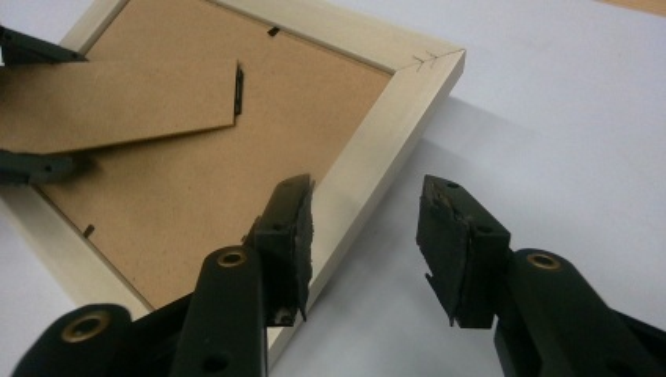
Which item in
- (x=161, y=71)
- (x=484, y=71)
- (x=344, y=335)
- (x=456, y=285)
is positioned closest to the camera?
(x=456, y=285)

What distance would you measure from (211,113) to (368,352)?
140mm

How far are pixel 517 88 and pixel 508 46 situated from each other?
39mm

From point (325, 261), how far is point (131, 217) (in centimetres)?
11.5

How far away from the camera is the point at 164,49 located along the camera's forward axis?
207 mm

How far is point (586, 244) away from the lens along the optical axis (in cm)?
16.3

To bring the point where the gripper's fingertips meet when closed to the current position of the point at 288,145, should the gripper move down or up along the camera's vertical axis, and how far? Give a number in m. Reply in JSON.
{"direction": "up", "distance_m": 0.030}

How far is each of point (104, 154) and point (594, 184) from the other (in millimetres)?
268

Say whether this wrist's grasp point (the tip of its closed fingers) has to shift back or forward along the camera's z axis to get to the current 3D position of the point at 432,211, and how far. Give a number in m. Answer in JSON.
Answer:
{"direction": "back", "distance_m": 0.020}

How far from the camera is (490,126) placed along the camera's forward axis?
0.663ft

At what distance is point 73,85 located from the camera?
183 mm

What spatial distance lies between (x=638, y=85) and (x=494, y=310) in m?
0.213

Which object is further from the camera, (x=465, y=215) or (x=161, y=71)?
(x=161, y=71)

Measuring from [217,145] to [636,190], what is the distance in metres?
0.215

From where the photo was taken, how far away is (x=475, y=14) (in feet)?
0.822

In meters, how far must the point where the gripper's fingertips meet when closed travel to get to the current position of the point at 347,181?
0.031

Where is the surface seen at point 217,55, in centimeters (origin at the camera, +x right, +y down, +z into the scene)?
(-6.6, -7.7, 19.5)

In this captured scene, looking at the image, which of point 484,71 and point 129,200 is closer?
point 129,200

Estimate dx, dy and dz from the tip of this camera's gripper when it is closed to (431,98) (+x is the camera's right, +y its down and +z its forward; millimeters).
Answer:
(34, -48, 35)

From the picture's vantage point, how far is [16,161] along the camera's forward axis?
0.543ft

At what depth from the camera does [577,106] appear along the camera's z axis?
0.200 meters

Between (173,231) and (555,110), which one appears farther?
(555,110)

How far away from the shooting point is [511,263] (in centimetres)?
6.9

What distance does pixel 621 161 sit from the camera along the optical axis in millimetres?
180

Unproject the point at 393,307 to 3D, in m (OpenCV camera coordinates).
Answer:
(0.029, 0.056, 0.162)

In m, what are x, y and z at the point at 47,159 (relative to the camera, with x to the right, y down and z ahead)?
(-0.144, -0.015, 0.172)

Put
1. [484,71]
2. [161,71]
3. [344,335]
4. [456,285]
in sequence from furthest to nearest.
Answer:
[484,71] → [161,71] → [344,335] → [456,285]
